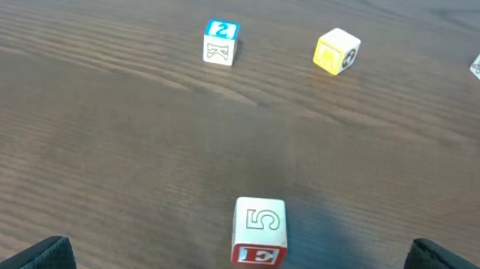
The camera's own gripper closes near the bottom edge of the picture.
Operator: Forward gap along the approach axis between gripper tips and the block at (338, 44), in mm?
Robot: ~272 millimeters
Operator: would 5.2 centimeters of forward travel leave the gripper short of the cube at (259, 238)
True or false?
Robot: true
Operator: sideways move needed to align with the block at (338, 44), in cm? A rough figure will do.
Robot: 10 centimeters right
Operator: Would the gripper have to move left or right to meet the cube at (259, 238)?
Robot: right
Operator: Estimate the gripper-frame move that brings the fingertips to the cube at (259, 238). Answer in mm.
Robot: 14 millimeters right, 71 millimeters down and 83 millimeters forward
